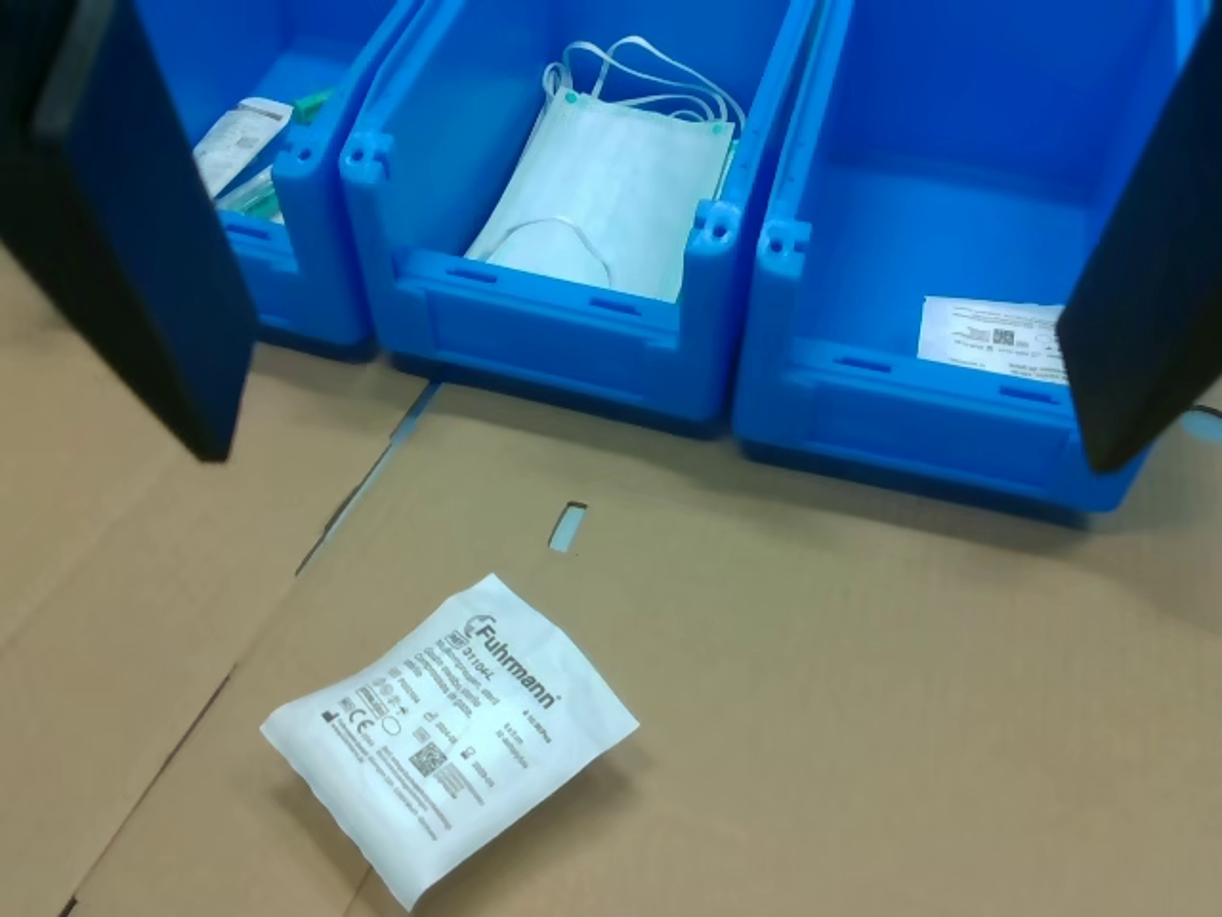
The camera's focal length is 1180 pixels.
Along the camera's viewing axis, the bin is 43 centimeters out.
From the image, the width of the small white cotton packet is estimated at 9 centimeters.
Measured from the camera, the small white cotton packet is 34 centimeters away.
